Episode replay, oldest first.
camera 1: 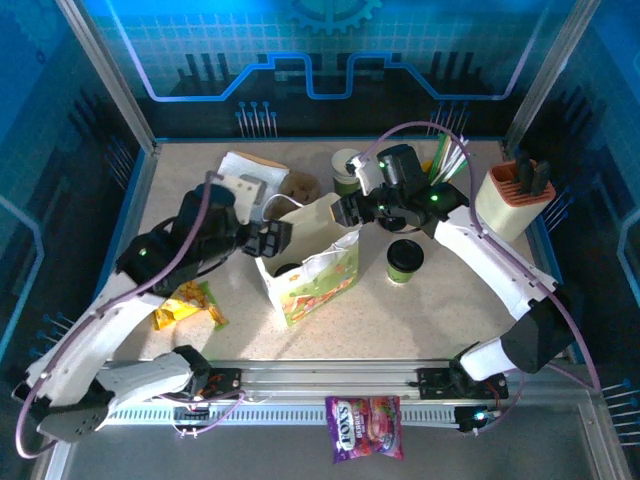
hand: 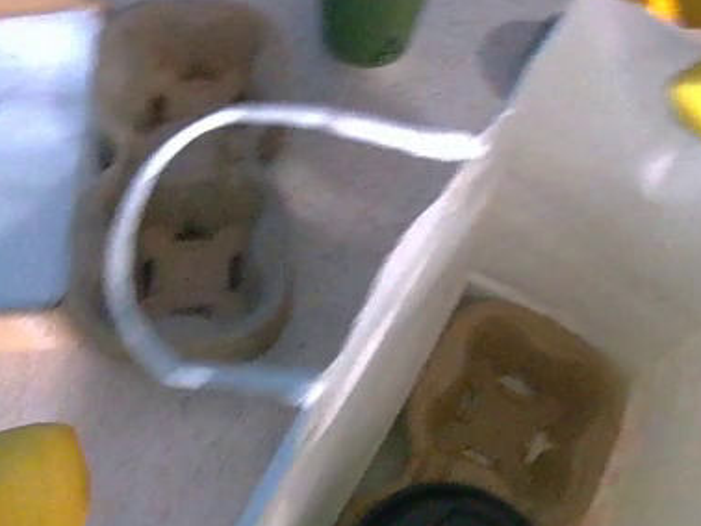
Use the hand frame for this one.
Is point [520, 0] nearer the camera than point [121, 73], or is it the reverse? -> Point [121, 73] is closest.
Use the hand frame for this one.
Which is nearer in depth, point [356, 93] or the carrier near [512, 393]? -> The carrier near [512, 393], I think.
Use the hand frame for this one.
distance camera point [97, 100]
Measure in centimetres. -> Looks like 39.3 cm.
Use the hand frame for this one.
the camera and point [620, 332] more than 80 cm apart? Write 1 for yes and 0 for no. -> 0
